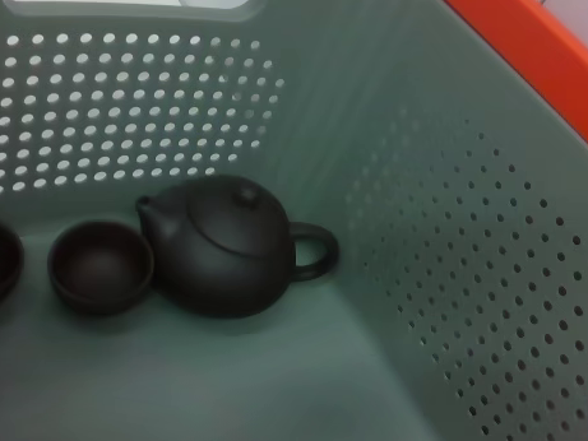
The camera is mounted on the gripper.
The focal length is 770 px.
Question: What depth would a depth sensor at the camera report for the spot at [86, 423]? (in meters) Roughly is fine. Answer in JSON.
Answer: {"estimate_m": 0.33}

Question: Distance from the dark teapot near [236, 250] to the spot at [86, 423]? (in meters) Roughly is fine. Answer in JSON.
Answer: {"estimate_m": 0.10}

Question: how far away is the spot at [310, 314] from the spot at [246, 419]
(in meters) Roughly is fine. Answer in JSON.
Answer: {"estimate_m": 0.08}

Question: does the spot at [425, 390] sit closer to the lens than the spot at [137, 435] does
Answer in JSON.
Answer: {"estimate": false}

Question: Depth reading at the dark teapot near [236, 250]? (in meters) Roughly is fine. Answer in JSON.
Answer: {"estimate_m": 0.37}

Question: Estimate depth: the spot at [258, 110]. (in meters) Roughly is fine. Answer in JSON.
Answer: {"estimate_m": 0.39}

